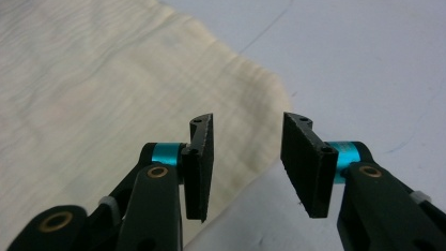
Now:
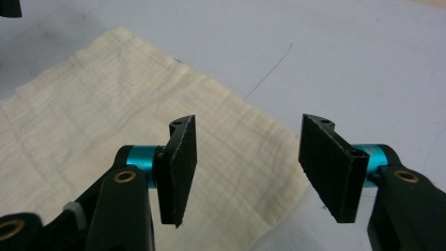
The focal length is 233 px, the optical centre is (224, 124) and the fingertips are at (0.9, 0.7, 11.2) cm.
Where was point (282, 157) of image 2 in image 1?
[266, 103]
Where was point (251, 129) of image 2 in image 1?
[236, 76]
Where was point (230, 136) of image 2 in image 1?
[214, 84]
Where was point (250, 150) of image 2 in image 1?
[235, 98]
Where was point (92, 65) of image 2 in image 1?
out of view
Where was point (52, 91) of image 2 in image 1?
[9, 24]
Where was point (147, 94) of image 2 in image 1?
[125, 36]
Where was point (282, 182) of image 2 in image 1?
[266, 130]
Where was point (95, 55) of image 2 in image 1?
out of view
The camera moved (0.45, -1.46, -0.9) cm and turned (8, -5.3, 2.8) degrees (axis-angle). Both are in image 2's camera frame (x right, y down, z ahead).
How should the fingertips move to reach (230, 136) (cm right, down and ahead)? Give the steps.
Same point in image 1: (214, 84)
Lens distortion: small
Corrected for the turn = (214, 84) rotated by (-8, 5.3, -2.8) degrees = (234, 117)
Parallax in y = 117 - 136 = -19 px
Pixels from centre = 117 - 124 = -7 px
Depth = (focal length × move down - pixels from centre × move ahead) / parallax = (233 × (-1.46) - (-7) × (-0.9)) / (-19) = (-340.18 - 6.3) / (-19) = -346.48 / (-19) = 18.2 cm
Right of the camera = (x - centre x) × depth / focal length = (230 - 224) × 18.2 / 233 = 0.5 cm
Down from the camera = (y - centre y) × depth / focal length = (136 - 124) × 18.2 / 233 = 0.9 cm
Offset = (right, down, depth) - fingertips = (0.5, 0.9, 18.2) - (0.9, 0.7, 11.2) = (-0.4, 0.2, 7.0) cm
Would the fingertips close on that exact spot? no
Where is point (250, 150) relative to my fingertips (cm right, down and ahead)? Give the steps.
Same point in image 1: (235, 98)
Lens distortion: small
Corrected for the turn = (235, 98) rotated by (-8, 5.3, -2.8) degrees = (256, 130)
Parallax in y = 130 - 150 = -20 px
Pixels from centre = 130 - 124 = 6 px
Depth = (focal length × move down - pixels from centre × move ahead) / parallax = (233 × (-1.46) - 6 × (-0.9)) / (-20) = (-340.18 - (-5.4)) / (-20) = -334.78 / (-20) = 16.7 cm
Right of the camera = (x - centre x) × depth / focal length = (250 - 224) × 16.7 / 233 = 1.9 cm
Down from the camera = (y - centre y) × depth / focal length = (150 - 124) × 16.7 / 233 = 1.9 cm
Offset = (right, down, depth) - fingertips = (1.9, 1.9, 16.7) - (0.9, 0.7, 11.2) = (1.0, 1.2, 5.5) cm
Would the fingertips close on that exact spot? no
